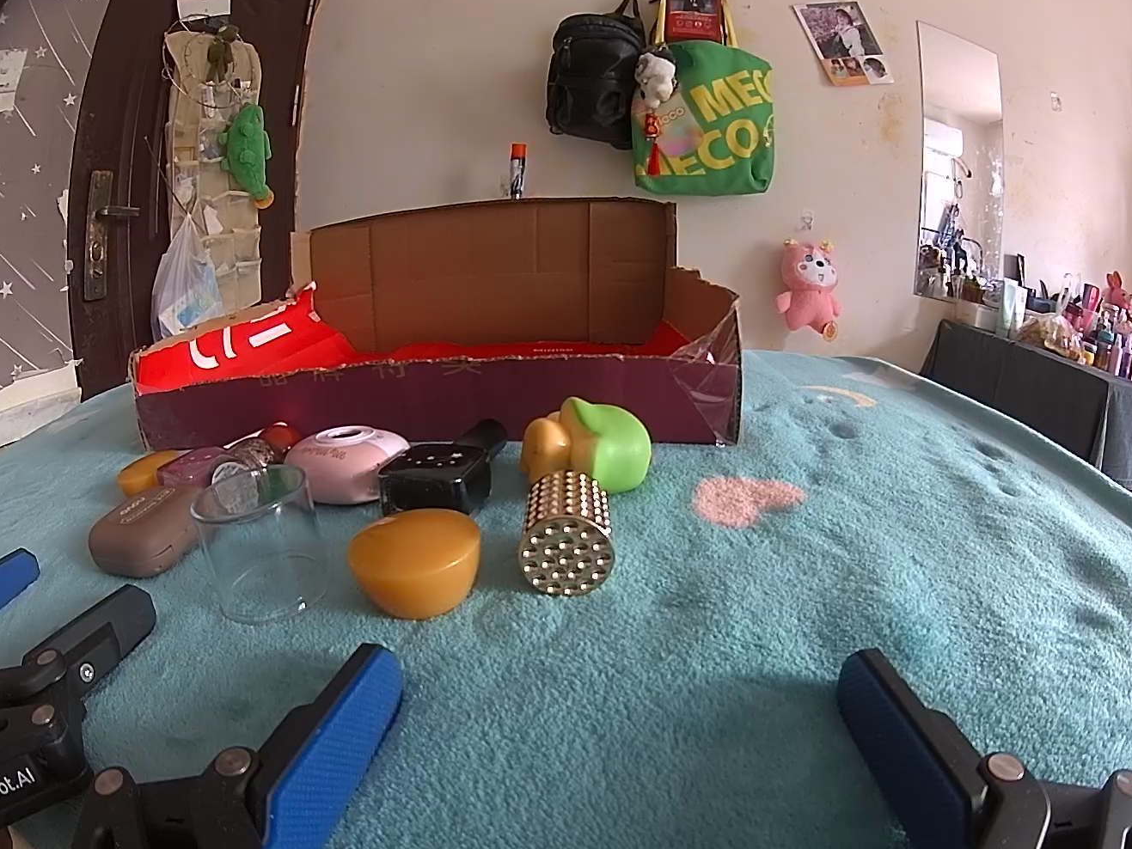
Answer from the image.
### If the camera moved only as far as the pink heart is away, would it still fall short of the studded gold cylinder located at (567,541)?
No.

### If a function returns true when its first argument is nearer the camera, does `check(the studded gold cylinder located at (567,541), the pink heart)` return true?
Yes.

